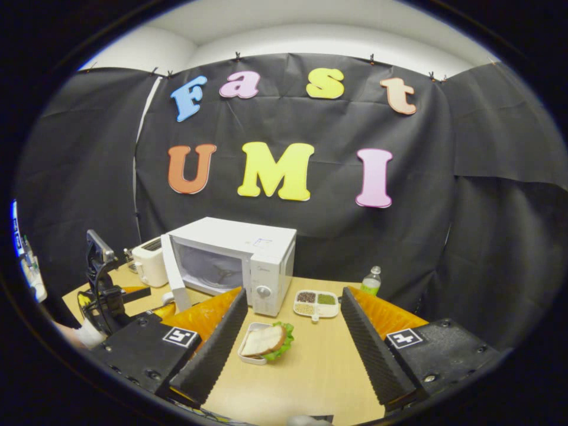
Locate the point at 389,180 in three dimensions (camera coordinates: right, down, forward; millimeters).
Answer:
(476, -172, 748)

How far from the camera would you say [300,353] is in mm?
361

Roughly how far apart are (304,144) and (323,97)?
0.307 metres

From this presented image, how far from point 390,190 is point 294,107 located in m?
0.645

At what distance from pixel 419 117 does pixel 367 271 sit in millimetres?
938

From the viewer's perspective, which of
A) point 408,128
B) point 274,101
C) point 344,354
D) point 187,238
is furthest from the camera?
point 274,101

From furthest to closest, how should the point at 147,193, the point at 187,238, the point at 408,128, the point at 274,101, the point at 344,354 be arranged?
1. the point at 147,193
2. the point at 274,101
3. the point at 408,128
4. the point at 187,238
5. the point at 344,354

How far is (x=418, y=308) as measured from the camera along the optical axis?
80.4 centimetres

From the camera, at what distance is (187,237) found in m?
0.551

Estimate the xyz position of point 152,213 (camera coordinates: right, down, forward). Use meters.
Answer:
(-0.872, 0.000, 1.035)

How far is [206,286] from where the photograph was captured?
1.925 feet

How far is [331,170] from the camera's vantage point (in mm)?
823

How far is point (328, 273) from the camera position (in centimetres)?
88.6

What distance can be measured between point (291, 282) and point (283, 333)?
400mm

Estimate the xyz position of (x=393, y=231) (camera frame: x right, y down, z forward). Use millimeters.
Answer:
(518, 94, 781)

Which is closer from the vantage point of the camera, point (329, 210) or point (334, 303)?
point (334, 303)

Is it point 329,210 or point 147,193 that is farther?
point 147,193

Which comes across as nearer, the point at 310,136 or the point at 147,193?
the point at 310,136

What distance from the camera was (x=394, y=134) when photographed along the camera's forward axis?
2.308 feet

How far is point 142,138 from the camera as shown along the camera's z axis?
95.8cm

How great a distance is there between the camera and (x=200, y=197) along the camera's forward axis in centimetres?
95.8

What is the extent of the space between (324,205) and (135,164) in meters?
1.320

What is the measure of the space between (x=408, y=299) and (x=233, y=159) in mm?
1315
